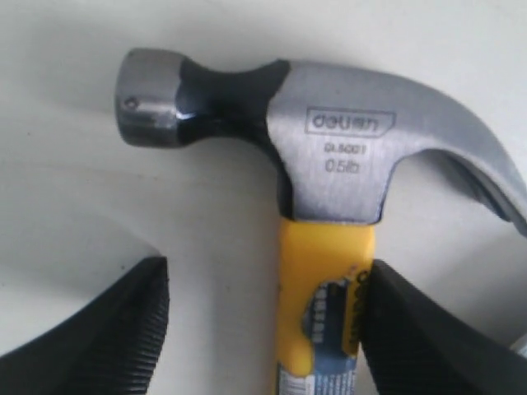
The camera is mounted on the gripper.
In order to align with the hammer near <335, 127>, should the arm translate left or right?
right
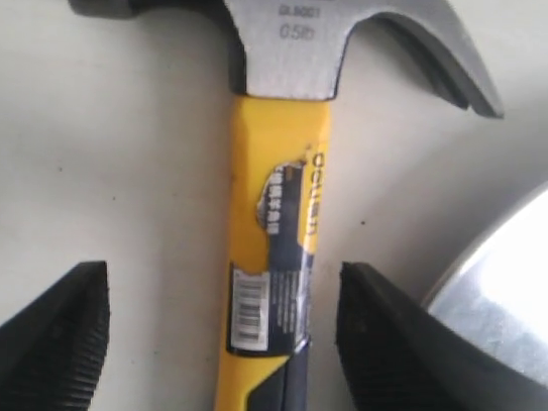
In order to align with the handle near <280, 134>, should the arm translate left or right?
right
